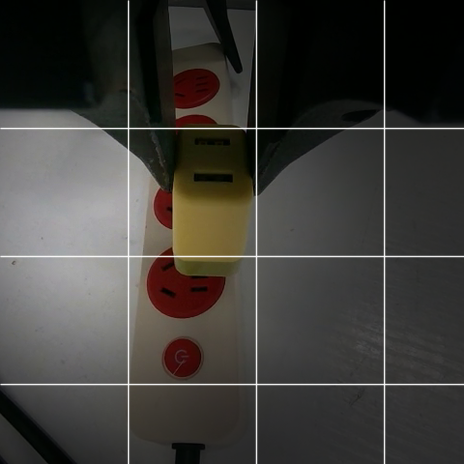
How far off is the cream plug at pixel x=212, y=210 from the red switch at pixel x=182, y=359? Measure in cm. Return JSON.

{"value_cm": 6.7}

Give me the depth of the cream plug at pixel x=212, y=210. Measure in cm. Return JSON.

{"value_cm": 13.1}

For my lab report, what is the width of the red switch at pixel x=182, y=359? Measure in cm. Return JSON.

{"value_cm": 1.6}

